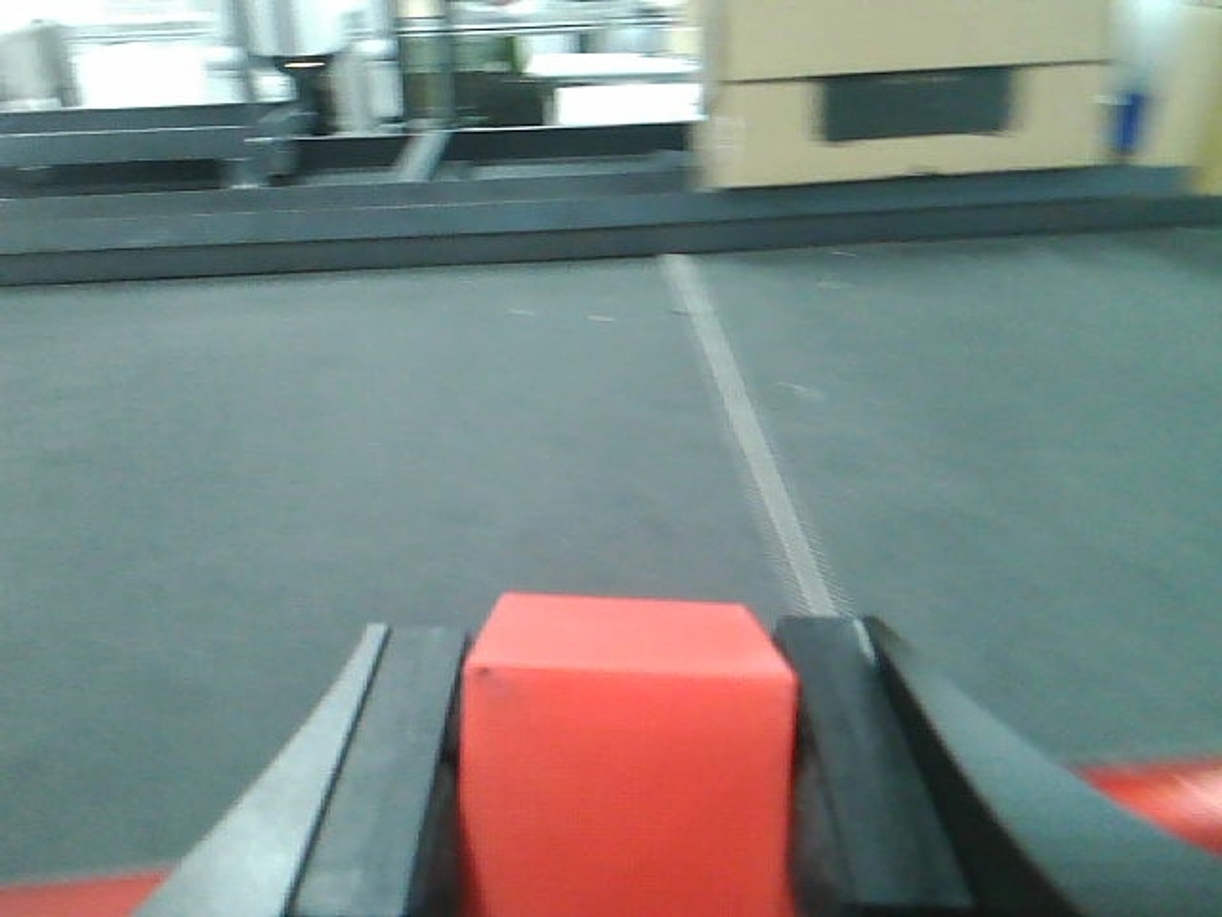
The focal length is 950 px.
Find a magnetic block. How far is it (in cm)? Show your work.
Location: (625, 759)
Edge pixels: (461, 755), (791, 755)
Size in pixels = 791 - 461 = 330 px
True size ~ 3.2 cm
Depth = focal length * true size / size in pixels = 950 * 3.2 / 330 = 9.2 cm
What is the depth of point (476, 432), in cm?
77.1
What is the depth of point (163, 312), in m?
1.019
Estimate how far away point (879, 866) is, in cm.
7.7
